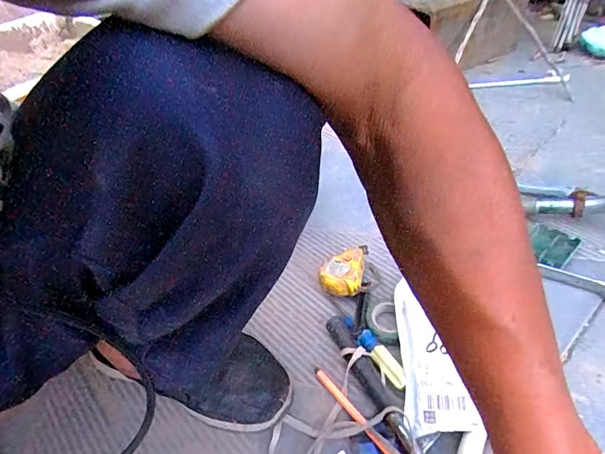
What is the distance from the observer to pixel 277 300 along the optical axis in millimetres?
560

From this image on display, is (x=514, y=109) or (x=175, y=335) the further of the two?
(x=514, y=109)

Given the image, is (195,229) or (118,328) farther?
(118,328)

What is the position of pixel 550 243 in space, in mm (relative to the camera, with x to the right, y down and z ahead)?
(330, 23, 540)

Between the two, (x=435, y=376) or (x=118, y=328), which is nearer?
(x=118, y=328)

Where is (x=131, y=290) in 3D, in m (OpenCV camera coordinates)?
(-0.139, 0.052, 0.331)

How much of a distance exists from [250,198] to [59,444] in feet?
1.354

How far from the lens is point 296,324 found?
1.749 feet

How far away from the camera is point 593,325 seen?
18.33 inches

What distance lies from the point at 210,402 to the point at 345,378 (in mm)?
153

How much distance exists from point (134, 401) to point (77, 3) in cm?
46.5

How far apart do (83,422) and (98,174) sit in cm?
35.4

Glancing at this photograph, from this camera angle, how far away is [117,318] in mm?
355

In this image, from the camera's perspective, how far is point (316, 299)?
55.6 centimetres

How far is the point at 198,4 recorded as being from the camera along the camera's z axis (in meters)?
0.126

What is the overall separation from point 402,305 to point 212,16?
414 millimetres

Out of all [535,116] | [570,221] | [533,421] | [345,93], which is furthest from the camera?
[535,116]

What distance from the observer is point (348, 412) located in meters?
0.433

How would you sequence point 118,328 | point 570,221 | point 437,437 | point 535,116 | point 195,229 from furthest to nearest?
point 535,116, point 570,221, point 437,437, point 118,328, point 195,229

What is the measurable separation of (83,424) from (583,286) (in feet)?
2.011

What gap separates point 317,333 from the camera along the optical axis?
52.0 cm

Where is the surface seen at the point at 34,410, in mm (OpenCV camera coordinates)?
(-307, 210, 464)

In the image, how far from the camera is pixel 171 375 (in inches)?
15.75
